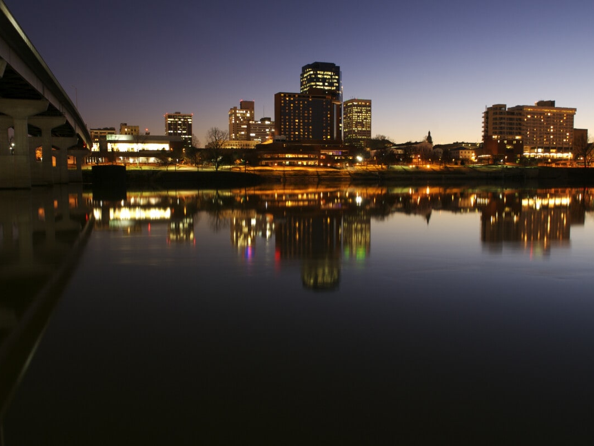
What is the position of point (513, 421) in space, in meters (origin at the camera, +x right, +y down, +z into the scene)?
(1.62, 1.49, 3.73)

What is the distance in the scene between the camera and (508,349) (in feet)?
17.1

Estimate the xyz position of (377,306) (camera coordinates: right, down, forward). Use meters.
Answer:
(1.11, 1.15, 6.80)

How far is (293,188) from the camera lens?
54.9m

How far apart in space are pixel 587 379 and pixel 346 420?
2.35m

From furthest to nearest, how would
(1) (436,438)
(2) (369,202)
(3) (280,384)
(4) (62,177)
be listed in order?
(4) (62,177) > (2) (369,202) > (3) (280,384) > (1) (436,438)

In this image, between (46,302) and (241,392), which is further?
(46,302)

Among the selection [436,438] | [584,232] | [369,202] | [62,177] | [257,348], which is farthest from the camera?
[62,177]

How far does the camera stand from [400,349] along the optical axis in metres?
5.15

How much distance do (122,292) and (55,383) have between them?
3484mm

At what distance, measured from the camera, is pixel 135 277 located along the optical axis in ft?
28.7

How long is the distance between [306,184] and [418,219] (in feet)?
155

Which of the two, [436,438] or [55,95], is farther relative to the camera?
[55,95]

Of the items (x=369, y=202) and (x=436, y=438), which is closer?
(x=436, y=438)

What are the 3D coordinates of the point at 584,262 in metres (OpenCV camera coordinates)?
(6.15, 0.84, 10.69)

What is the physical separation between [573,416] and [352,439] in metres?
1.76

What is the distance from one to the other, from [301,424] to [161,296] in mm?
4302

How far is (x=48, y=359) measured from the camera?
4773mm

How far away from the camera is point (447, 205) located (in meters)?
29.4

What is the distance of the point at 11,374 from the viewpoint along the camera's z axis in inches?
173

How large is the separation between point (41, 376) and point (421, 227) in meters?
14.8

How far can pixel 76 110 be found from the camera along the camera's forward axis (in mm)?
59854

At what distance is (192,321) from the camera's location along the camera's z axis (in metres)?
6.10
